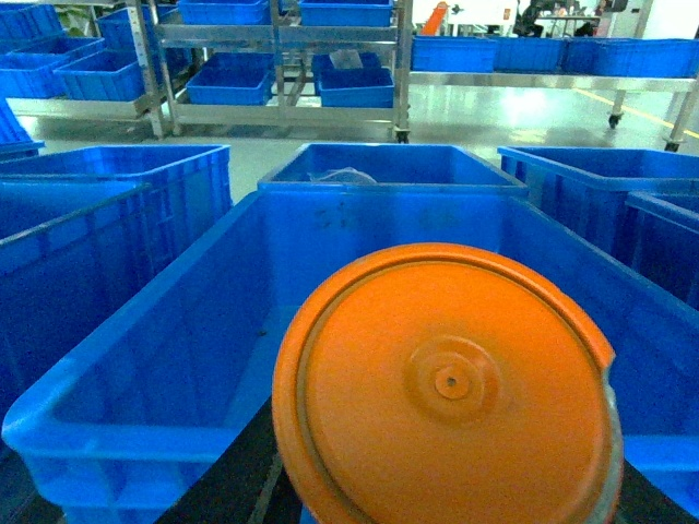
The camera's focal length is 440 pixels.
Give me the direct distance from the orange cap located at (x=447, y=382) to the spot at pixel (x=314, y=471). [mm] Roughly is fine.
23
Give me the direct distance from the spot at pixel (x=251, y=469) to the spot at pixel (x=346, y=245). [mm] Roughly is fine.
495
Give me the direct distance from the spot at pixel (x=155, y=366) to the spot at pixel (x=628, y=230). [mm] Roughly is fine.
570
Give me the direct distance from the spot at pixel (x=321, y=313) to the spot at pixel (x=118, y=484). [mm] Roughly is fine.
149
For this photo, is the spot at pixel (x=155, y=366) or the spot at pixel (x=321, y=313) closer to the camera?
spot at pixel (x=321, y=313)
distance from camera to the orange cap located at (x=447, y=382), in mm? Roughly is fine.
64
